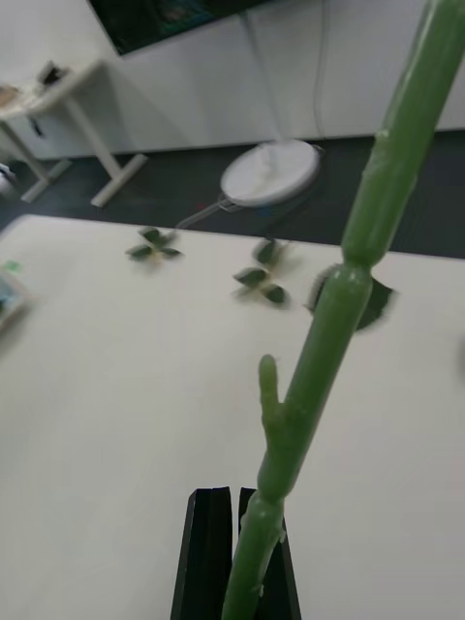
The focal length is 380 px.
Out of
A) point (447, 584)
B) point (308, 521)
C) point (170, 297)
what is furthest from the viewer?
point (170, 297)

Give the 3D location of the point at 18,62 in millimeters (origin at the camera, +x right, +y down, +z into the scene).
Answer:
(-1556, -1857, 2806)

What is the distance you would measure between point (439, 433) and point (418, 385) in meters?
0.05

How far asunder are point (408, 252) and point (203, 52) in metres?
1.56

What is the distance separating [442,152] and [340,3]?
77.3cm

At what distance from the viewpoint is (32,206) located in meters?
3.26

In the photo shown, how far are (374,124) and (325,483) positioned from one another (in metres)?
2.01

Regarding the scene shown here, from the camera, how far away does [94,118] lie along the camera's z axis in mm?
2916

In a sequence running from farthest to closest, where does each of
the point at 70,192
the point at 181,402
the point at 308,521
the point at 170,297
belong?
1. the point at 70,192
2. the point at 170,297
3. the point at 181,402
4. the point at 308,521

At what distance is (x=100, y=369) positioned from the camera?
1.959 ft

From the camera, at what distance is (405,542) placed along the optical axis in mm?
321

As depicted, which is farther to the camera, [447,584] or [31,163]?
[31,163]

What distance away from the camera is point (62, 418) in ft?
1.84

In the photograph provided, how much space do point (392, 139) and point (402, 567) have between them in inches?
14.78

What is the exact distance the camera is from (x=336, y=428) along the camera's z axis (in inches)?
15.85

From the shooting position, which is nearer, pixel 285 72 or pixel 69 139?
pixel 285 72

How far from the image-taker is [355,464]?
1.227ft

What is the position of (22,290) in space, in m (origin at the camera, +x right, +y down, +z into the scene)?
(-0.419, -0.044, 0.773)

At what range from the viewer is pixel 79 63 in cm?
253.9

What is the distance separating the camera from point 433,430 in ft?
1.20

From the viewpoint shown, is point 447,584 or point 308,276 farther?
point 308,276

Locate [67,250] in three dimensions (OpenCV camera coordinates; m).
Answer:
(-0.377, -0.144, 0.893)

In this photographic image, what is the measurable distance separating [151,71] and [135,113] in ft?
1.33
